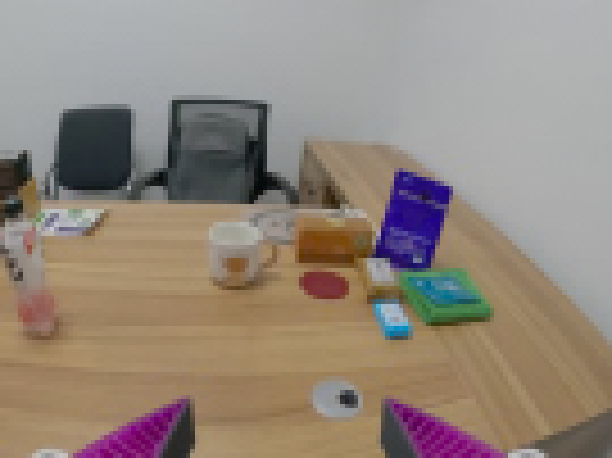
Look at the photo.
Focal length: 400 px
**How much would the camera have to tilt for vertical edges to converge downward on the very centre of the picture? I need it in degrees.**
about 64°

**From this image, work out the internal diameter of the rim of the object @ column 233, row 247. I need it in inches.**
about 3 inches

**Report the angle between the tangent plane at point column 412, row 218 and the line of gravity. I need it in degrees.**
about 10°

